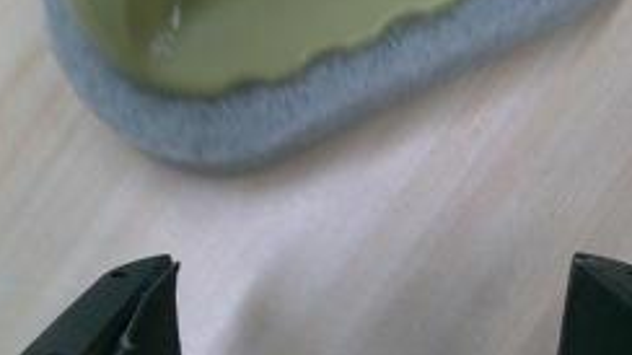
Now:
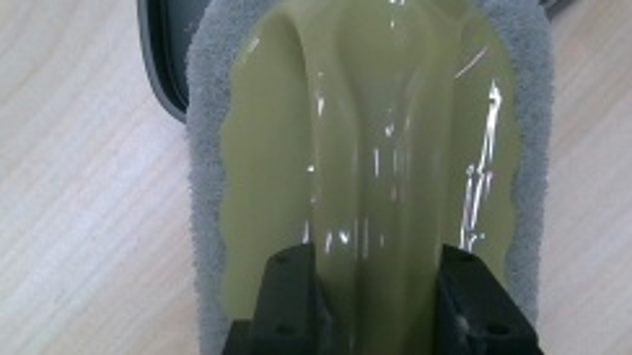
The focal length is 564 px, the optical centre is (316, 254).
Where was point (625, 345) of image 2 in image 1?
out of view
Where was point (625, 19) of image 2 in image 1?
out of view
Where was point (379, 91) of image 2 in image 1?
out of view
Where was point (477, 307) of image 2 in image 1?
on the gripper
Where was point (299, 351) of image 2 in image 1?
on the gripper
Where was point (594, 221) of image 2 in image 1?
out of view
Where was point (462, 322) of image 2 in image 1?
on the gripper
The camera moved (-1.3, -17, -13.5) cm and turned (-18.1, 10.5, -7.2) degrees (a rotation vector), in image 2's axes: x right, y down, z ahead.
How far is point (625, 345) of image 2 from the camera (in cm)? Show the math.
Same point in image 1: out of view, so can't triangulate
Depth ≈ 25.7 cm
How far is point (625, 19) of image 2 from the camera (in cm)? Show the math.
Same point in image 1: out of view, so can't triangulate
Depth ≈ 22.1 cm
